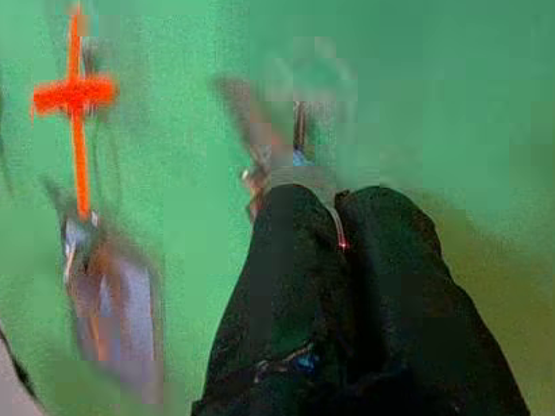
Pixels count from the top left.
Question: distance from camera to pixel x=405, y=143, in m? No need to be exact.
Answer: ~0.11 m.

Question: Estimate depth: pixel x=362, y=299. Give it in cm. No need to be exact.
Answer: ~8 cm.

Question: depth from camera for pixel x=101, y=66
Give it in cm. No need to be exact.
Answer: ~17 cm.

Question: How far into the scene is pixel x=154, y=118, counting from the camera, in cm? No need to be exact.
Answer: ~16 cm.

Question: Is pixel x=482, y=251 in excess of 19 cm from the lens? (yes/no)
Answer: No.

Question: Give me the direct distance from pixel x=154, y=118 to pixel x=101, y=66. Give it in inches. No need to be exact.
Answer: ~1 in.

